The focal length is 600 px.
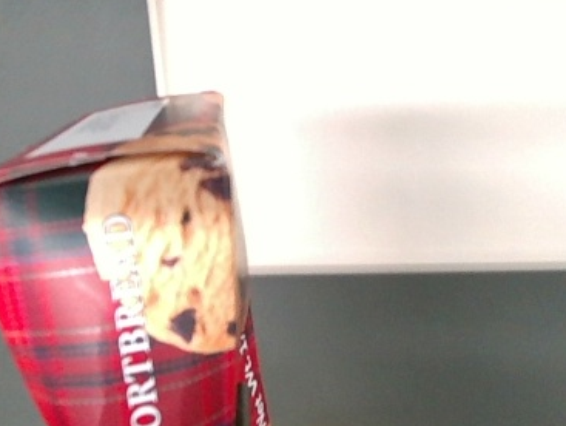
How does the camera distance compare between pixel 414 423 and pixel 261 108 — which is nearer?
pixel 261 108

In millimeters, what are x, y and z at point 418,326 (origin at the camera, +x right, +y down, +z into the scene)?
(101, 85, 462)

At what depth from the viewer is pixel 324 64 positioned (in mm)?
406

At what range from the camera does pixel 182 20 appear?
1.314 feet

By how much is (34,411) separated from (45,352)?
1.602 ft

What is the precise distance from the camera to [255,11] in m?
0.397

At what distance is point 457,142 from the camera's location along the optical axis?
0.419 metres

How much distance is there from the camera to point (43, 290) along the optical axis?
76 millimetres

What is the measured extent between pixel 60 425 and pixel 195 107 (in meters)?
0.070

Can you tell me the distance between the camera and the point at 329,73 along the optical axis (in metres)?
0.407

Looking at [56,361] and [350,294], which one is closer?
[56,361]

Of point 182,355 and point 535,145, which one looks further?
point 535,145

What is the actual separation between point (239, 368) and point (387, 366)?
355mm

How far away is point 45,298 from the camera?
0.249 ft

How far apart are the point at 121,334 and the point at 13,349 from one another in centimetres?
1.7

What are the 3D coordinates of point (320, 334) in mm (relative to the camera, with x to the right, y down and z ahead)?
(28, 94, 468)

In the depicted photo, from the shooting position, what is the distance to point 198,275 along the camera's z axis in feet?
0.267

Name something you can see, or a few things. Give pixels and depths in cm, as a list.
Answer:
- box (133,348): 8.0 cm
- tray (449,68): 40.4 cm
